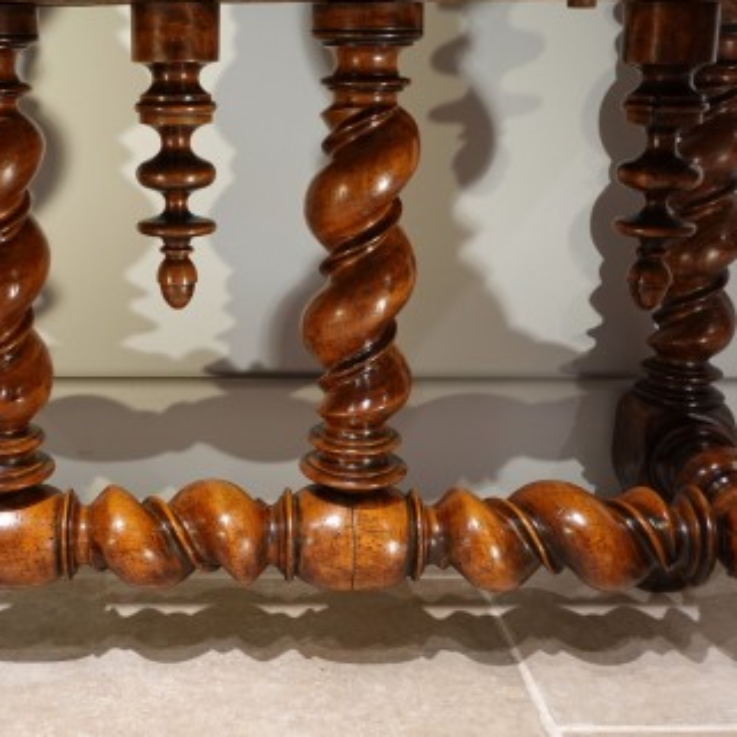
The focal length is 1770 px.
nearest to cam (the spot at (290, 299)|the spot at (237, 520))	the spot at (237, 520)
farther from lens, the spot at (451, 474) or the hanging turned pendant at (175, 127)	the spot at (451, 474)
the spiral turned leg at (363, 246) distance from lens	149 centimetres
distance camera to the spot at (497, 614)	180 centimetres
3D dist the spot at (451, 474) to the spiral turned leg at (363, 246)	65 centimetres
